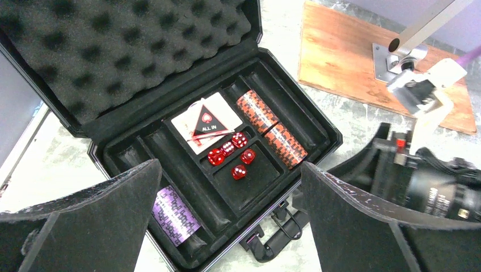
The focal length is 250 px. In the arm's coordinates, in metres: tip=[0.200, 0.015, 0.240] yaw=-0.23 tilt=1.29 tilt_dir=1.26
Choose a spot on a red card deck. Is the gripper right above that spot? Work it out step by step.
Red card deck: pixel (205, 121)
Where the gripper would land: (195, 205)
Offset right in the image: about 0.002 m
Offset up in the image: about 0.117 m
Image right, in the arm's axes = (cos(yaw), sin(yaw)) = (cos(-0.23), sin(-0.23)) = (0.974, -0.228)
Image up, in the arm's axes = (-sin(yaw), cos(yaw)) = (0.228, 0.974)
Move = offset right * image right + offset up * image up = 0.002 * (0.974, -0.228) + 0.117 * (0.228, 0.974) = (0.029, 0.114) m
Goal = tip + move = (0.200, 0.015) + (0.029, 0.114) = (0.229, 0.129) m
Length of the move = sqrt(0.029^2 + 0.114^2) = 0.118 m
Lined up (within 0.02 m)? 0.118 >= 0.02, so no
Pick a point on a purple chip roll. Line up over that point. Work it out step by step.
Purple chip roll: pixel (172, 215)
Where the gripper would land: (195, 205)
Offset right in the image: about -0.029 m
Offset up in the image: about -0.016 m
Image right, in the arm's axes = (cos(yaw), sin(yaw)) = (cos(-0.23), sin(-0.23)) = (0.974, -0.228)
Image up, in the arm's axes = (-sin(yaw), cos(yaw)) = (0.228, 0.974)
Move = offset right * image right + offset up * image up = -0.029 * (0.974, -0.228) + (-0.016) * (0.228, 0.974) = (-0.032, -0.009) m
Goal = tip + move = (0.200, 0.015) + (-0.032, -0.009) = (0.168, 0.006) m
Length of the move = sqrt((-0.032)^2 + (-0.009)^2) = 0.033 m
Lined up before the move (within 0.02 m)? 0.033 >= 0.02, so no
